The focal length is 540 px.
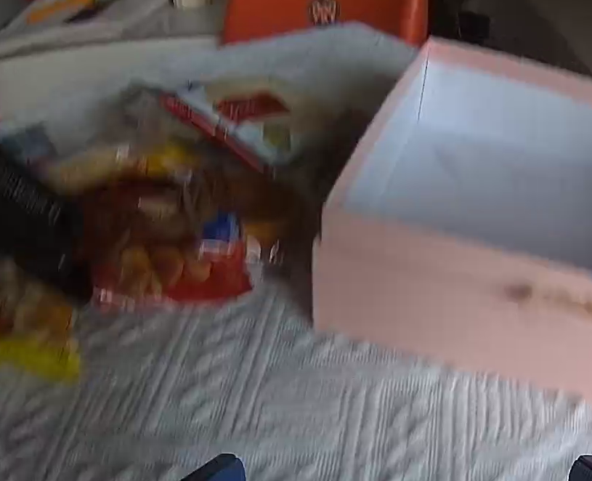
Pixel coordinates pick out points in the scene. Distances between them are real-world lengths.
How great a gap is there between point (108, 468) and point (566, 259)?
248mm

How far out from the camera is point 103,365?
0.23 metres

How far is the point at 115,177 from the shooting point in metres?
0.30

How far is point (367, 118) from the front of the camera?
1.158ft

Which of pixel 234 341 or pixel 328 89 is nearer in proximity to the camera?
pixel 234 341

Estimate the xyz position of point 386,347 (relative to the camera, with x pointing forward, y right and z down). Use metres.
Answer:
(0.231, 0.039, 0.047)

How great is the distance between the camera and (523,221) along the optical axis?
0.29 m

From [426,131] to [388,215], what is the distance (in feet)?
0.33

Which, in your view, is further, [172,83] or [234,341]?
[172,83]

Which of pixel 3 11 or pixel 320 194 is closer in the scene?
pixel 320 194

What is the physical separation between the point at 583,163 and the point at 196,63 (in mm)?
332

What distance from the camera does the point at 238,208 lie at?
0.888 ft

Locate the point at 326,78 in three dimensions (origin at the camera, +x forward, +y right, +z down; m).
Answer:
(0.431, 0.021, -0.133)

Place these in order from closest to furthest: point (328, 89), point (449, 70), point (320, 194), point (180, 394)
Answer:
point (180, 394)
point (320, 194)
point (449, 70)
point (328, 89)

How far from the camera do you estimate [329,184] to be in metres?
0.30

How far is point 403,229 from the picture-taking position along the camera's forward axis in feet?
0.61

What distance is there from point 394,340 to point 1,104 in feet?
3.44

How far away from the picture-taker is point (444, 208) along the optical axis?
299 millimetres

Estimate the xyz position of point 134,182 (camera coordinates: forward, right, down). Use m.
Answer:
(0.299, -0.092, -0.035)

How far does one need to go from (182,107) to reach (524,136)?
8.90 inches

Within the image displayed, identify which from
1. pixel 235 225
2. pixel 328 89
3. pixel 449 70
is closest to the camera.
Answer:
pixel 235 225

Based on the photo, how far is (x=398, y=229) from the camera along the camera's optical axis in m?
0.19

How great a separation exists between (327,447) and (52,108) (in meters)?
0.37
